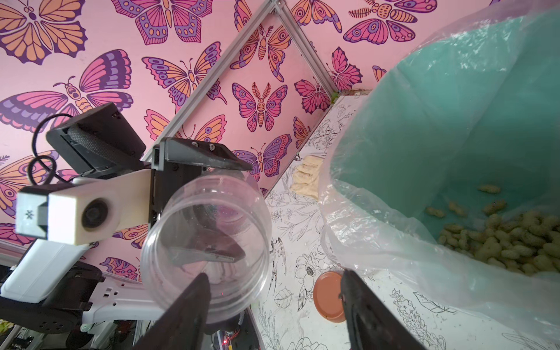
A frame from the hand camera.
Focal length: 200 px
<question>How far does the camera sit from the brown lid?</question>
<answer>39.4 centimetres</answer>
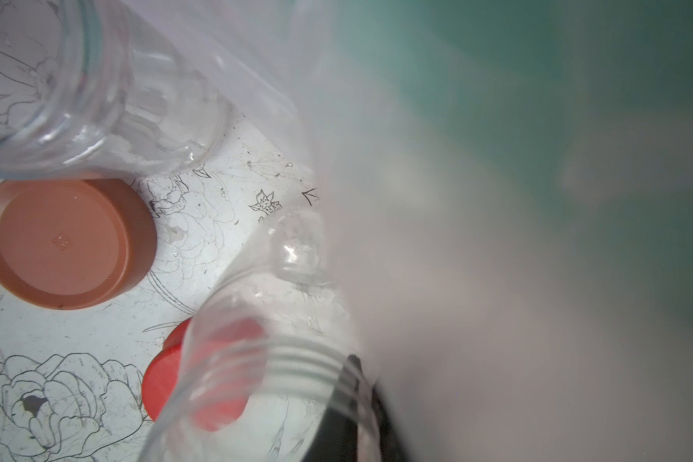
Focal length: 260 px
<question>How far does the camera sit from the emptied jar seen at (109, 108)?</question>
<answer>8.6 centimetres</answer>
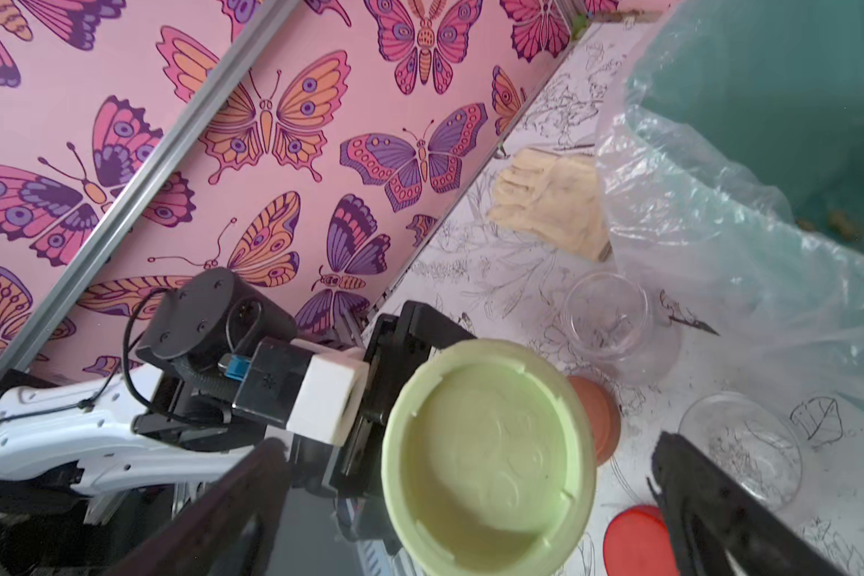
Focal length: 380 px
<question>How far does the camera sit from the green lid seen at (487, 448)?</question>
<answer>14.6 centimetres</answer>
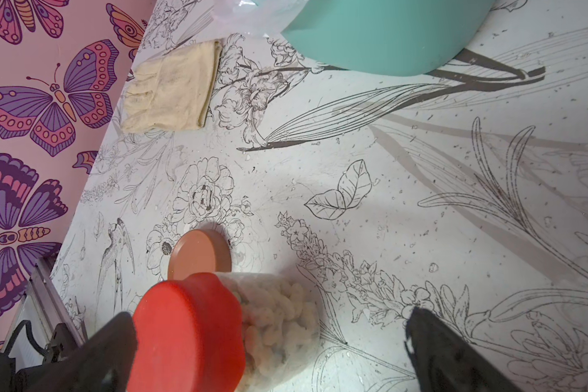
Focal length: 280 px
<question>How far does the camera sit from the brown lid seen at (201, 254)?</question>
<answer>30.5 centimetres</answer>
